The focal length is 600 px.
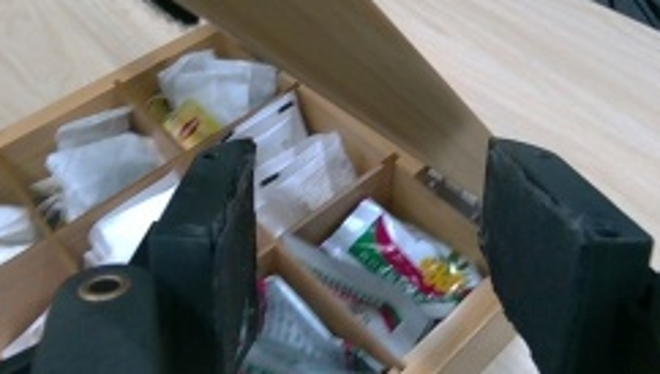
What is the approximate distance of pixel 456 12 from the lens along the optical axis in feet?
1.518

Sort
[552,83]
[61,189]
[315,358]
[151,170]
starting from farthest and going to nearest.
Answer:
1. [552,83]
2. [151,170]
3. [61,189]
4. [315,358]

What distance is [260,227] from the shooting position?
25.4 cm

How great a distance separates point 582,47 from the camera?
1.419 ft

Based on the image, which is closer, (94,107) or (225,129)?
(225,129)

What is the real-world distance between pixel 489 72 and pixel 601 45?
3.60 inches

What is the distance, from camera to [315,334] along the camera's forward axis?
221 mm

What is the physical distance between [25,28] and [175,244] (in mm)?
481

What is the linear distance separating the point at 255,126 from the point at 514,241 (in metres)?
0.219

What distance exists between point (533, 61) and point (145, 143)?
0.909 feet

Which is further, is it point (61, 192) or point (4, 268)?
point (61, 192)

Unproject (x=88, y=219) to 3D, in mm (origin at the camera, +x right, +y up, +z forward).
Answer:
(-106, -14, 261)

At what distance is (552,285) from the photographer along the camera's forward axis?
76mm

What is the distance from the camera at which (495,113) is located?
1.288 ft

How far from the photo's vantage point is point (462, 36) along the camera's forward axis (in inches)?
17.45

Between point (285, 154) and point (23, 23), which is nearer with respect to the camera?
point (285, 154)

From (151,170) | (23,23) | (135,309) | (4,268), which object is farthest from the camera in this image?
(23,23)

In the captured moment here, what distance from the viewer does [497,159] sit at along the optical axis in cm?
9.0

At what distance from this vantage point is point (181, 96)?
31.2cm

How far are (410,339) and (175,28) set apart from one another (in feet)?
1.106

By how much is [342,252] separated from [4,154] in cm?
17.5

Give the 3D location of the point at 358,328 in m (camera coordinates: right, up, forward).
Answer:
(0.010, -0.052, 0.222)

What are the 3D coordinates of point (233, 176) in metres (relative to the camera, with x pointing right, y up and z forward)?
(-0.014, 0.002, 0.087)
